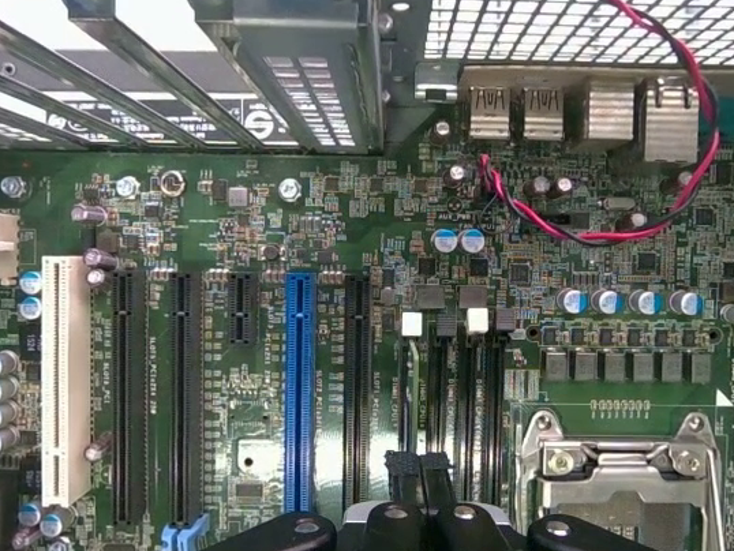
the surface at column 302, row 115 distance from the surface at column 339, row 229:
5.8 cm.
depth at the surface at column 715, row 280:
18.9 cm.
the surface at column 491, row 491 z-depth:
19.3 cm.
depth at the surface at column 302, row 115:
14.2 cm.
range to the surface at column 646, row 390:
19.1 cm.
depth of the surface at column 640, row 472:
18.5 cm.
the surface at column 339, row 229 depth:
19.4 cm.
